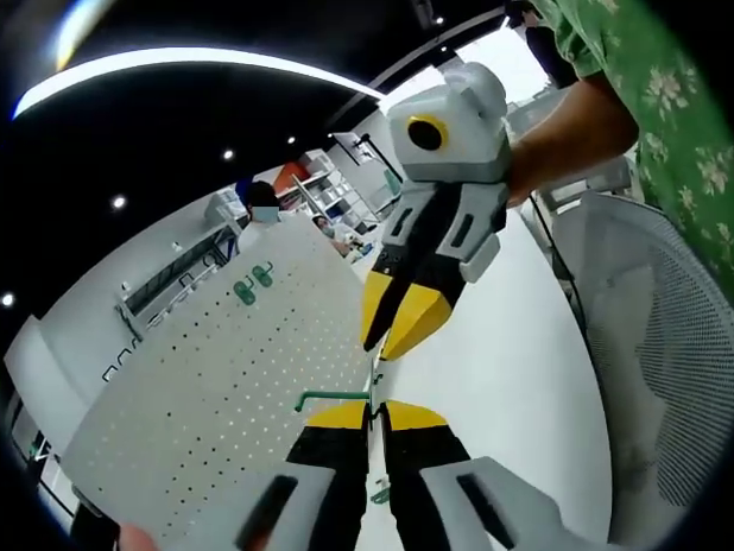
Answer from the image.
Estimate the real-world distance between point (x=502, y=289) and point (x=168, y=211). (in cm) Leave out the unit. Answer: 360.5
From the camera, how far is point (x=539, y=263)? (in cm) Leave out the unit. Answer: 43.0
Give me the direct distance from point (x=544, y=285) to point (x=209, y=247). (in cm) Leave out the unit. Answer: 322.0
